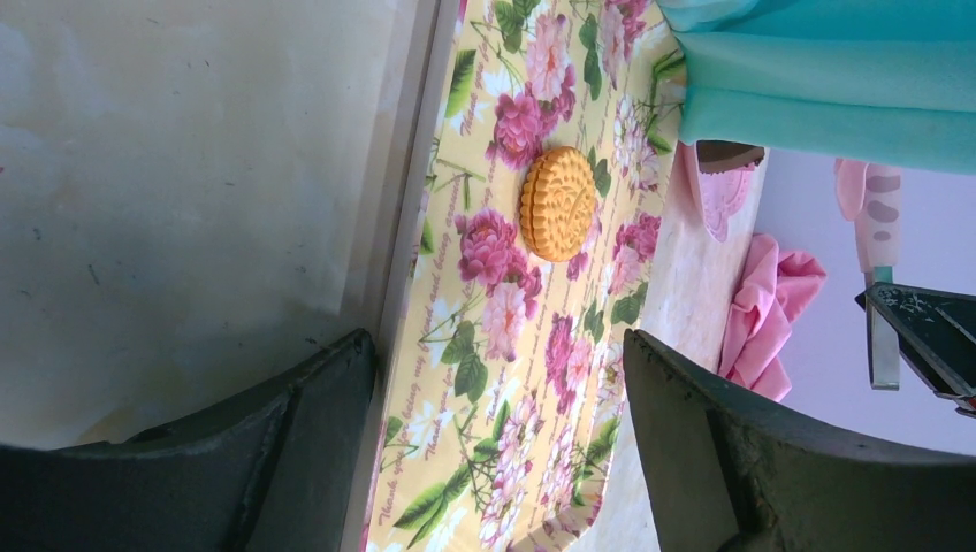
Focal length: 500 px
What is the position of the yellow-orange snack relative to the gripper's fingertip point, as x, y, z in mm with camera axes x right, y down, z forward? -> [25, -54, 50]
